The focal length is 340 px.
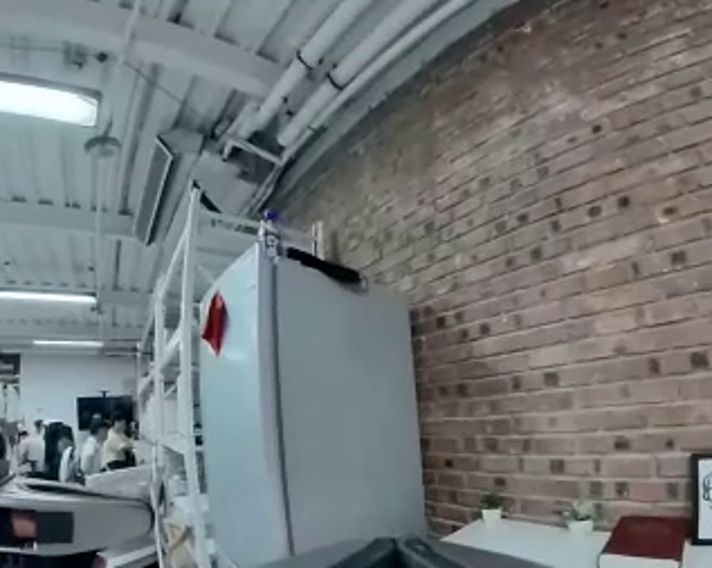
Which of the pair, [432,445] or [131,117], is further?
[131,117]

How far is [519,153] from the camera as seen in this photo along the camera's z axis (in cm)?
99.1

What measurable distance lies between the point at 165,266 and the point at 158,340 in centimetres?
220.7

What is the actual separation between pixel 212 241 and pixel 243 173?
2.699 feet

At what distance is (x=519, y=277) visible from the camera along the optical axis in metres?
0.910

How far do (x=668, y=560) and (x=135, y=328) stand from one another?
6103mm

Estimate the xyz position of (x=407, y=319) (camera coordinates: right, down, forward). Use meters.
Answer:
(0.170, 0.115, 1.117)

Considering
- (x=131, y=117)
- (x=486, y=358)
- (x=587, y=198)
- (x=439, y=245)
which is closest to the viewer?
(x=587, y=198)

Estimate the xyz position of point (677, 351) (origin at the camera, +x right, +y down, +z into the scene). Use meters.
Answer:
(0.700, 0.105, 0.551)

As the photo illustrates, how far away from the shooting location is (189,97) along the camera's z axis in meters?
1.919

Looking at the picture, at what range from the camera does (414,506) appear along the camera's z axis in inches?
34.86

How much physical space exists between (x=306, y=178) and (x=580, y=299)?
1.713 metres

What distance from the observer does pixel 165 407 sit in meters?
1.826

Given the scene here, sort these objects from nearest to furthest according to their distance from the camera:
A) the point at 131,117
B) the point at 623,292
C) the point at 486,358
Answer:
the point at 623,292, the point at 486,358, the point at 131,117

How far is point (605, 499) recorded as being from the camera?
1.874 ft

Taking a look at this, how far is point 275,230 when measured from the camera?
39.31 inches

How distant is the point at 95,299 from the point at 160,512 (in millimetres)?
3001

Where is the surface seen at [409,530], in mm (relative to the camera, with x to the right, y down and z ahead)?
(152, 738, 837)

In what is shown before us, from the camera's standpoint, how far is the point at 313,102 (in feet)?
5.203

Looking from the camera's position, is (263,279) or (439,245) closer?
(263,279)

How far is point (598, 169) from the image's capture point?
787 mm

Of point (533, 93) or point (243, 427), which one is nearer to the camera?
point (243, 427)

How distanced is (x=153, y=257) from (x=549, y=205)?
3884 millimetres
